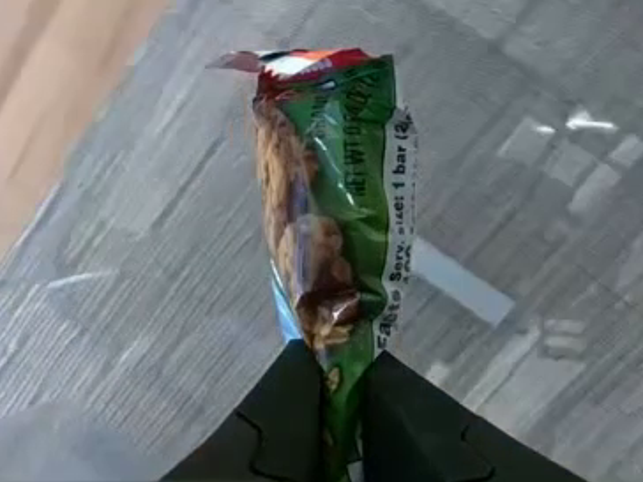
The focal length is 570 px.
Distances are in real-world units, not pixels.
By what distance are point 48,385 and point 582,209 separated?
0.615 feet

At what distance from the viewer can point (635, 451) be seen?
0.167 metres

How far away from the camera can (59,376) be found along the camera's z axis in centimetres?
20.0

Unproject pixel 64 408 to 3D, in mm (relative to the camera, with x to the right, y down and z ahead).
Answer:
(-94, 61, 200)

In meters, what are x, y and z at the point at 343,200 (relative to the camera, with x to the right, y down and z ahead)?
(0.003, -0.006, 0.092)

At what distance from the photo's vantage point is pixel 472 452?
65 mm

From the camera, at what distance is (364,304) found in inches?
3.57

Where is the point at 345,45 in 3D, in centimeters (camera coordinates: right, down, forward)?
(0.7, -5.9, 17.6)

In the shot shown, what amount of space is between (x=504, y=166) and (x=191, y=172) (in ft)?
0.319

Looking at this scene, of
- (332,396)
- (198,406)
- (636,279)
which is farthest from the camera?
(198,406)

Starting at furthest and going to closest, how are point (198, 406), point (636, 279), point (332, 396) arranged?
point (198, 406), point (636, 279), point (332, 396)

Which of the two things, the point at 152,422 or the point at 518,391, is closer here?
the point at 518,391

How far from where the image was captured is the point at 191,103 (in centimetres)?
18.6

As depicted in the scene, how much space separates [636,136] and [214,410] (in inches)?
6.02

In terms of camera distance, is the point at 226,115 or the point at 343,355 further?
the point at 226,115

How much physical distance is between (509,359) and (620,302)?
3.5 centimetres

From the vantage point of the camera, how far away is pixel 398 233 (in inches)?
3.73

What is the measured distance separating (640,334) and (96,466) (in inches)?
7.26

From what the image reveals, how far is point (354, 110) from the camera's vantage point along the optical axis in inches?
3.72

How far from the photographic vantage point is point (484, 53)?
6.70 inches

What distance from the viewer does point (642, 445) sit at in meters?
0.167

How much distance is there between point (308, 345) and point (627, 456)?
12.8cm
